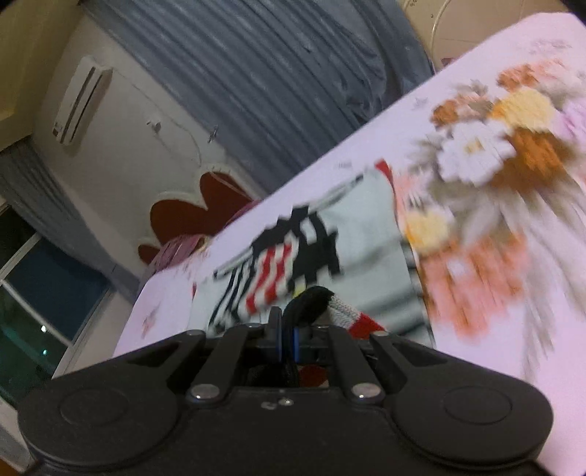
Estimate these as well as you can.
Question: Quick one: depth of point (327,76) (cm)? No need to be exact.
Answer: 131 cm

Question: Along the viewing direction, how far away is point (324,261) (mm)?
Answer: 363 mm

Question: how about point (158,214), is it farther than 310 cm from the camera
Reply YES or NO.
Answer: NO

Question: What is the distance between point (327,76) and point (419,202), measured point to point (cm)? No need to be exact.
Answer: 136 cm

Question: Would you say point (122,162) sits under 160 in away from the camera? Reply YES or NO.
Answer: YES

